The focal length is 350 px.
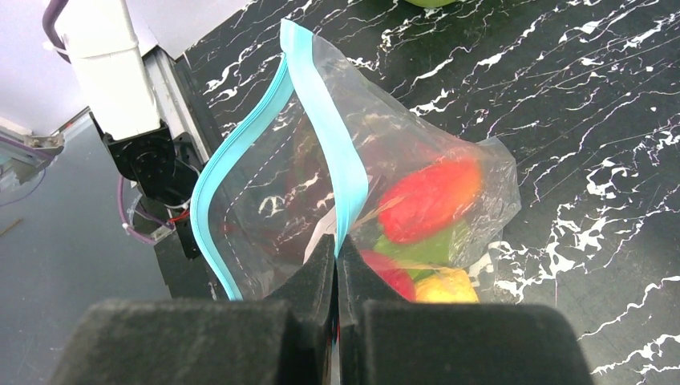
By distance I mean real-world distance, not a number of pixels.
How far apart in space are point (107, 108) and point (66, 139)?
41.7cm

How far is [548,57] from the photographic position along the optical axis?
40.0 centimetres

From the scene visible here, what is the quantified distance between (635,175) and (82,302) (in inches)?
27.10

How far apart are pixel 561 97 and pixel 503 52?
8.9 centimetres

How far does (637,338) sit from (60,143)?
867 millimetres

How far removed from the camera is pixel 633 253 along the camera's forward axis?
308 millimetres

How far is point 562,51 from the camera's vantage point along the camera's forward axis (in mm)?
396

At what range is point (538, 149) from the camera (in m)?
0.366

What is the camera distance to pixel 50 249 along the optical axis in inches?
21.41

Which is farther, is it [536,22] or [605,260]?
[536,22]

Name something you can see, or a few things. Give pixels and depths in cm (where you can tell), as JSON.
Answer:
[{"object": "red pepper", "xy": [428, 196]}, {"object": "light-blue zipper", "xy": [321, 105], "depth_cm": 13.2}]

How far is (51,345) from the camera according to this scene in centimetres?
47.6

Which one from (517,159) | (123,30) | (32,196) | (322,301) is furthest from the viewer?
(32,196)

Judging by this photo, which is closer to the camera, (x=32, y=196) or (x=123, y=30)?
(x=123, y=30)

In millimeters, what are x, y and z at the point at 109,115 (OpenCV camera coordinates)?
(-225, -78, 335)

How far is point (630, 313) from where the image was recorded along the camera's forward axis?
294 millimetres

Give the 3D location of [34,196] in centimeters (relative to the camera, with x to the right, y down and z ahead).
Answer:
(-53.7, 0.0, 60.4)

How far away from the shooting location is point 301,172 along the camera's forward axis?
43.3 centimetres
